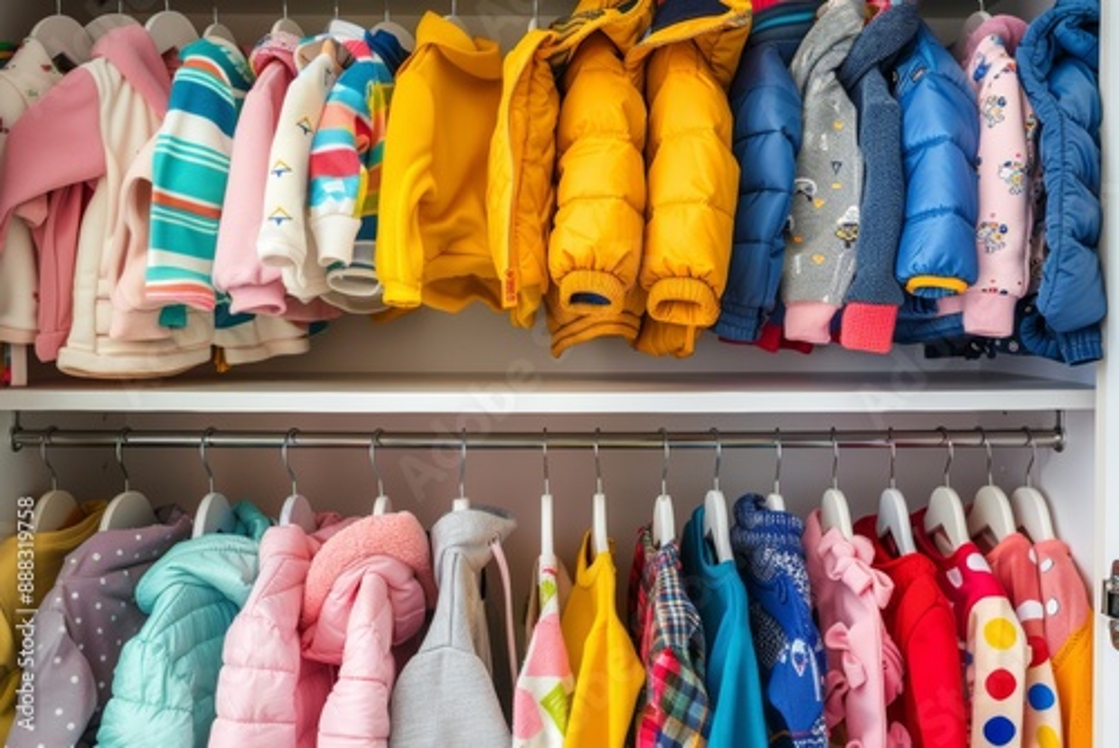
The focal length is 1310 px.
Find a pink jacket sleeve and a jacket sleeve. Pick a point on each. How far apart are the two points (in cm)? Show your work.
Pink jacket sleeve: at (251, 202), depth ≈ 129.6 cm
Jacket sleeve: at (759, 189), depth ≈ 133.2 cm
Gap across the image ≈ 50.8 cm
Depth gap = 133.2 - 129.6 = 3.6 cm
Straight-line distance = √(gap across the image² + depth gap²) = √(50.8² + 3.6²) = 50.9 cm
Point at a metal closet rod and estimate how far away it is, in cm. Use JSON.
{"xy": [540, 433], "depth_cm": 149.1}
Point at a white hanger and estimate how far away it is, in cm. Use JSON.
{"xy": [717, 511], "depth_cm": 140.7}
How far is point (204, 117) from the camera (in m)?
1.32
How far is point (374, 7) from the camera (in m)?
1.58
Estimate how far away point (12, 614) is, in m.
1.35
